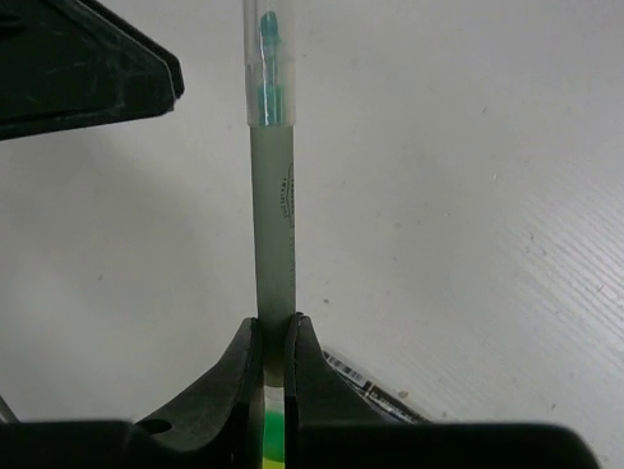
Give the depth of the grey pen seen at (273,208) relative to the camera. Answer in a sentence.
That's 5.3 in.

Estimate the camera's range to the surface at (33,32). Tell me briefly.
About 4.4 in.

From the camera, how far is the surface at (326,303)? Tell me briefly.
Close to 12.1 in.

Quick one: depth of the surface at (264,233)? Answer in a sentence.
It's roughly 5.3 in from the lens.

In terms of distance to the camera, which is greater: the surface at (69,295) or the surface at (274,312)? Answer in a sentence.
The surface at (69,295) lies farther out.

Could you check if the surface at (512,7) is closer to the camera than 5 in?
No

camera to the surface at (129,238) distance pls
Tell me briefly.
Roughly 13.7 in.

